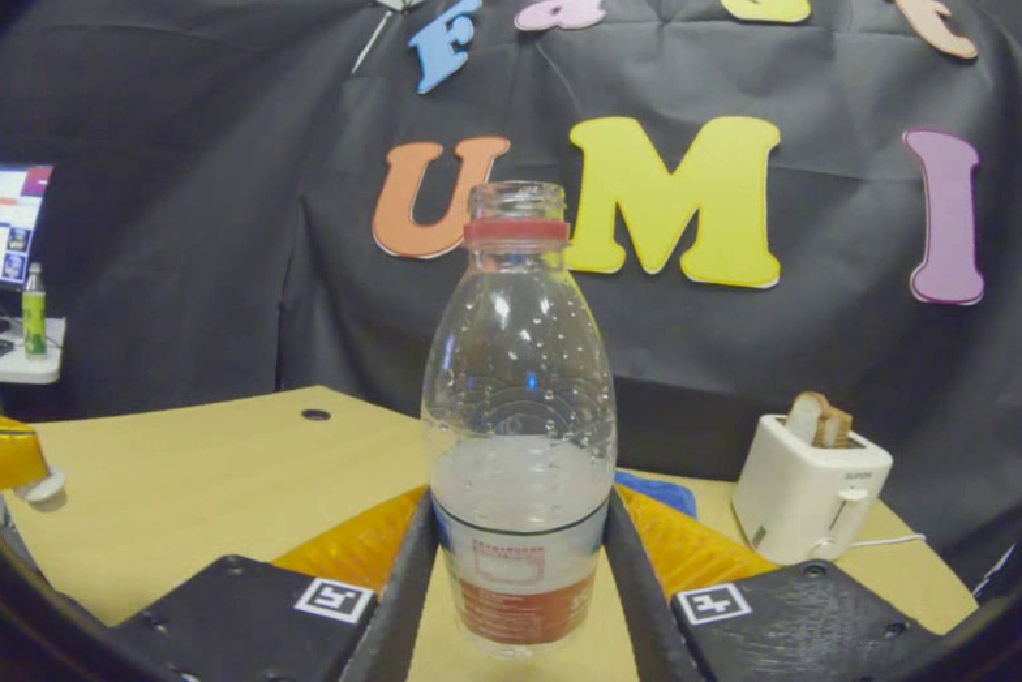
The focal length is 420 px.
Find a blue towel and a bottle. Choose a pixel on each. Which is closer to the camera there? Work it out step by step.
Blue towel: at (661, 489), depth ≈ 53.1 cm
Bottle: at (516, 385), depth ≈ 10.0 cm
Comparison: 10.0 < 53.1
Closer: bottle
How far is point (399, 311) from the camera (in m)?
0.86
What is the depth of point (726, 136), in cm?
59.7
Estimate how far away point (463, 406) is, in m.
0.10
